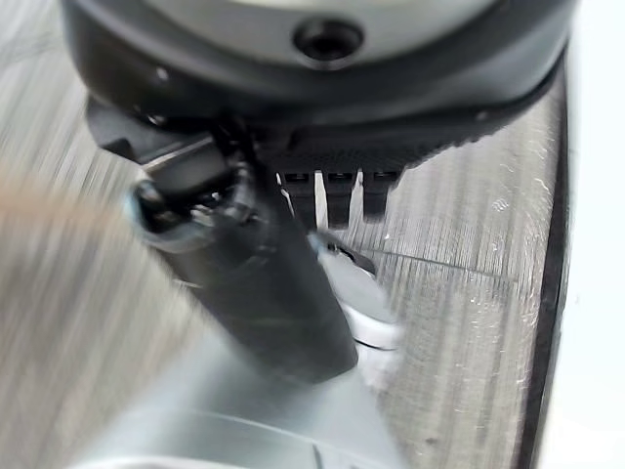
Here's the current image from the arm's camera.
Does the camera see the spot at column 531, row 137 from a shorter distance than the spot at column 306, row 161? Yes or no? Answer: no
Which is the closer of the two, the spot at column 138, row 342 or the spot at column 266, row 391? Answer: the spot at column 266, row 391
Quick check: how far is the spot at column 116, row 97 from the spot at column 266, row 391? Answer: 90 mm
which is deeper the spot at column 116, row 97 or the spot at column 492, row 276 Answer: the spot at column 492, row 276
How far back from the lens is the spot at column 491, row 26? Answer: 44 mm
